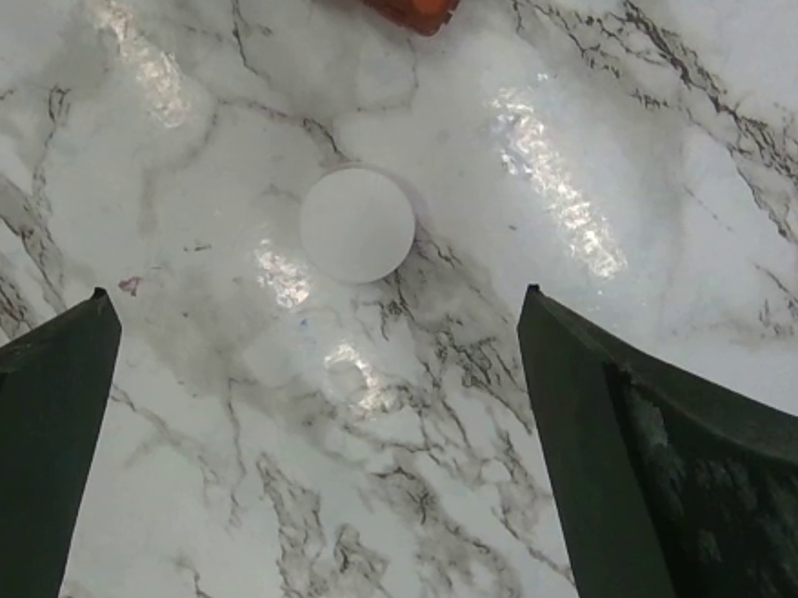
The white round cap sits nine centimetres from the gripper's fingertips.
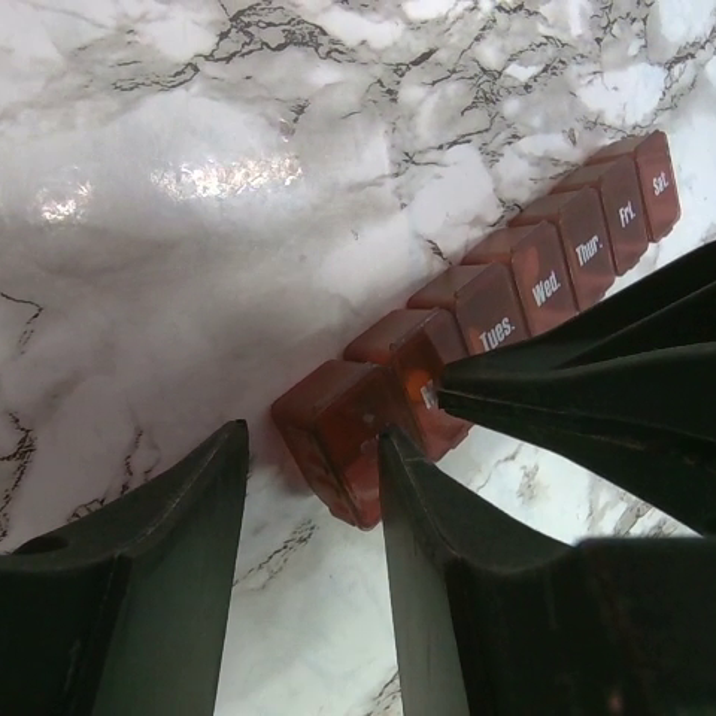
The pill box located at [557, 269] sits eleven centimetres from the gripper's fingertips.
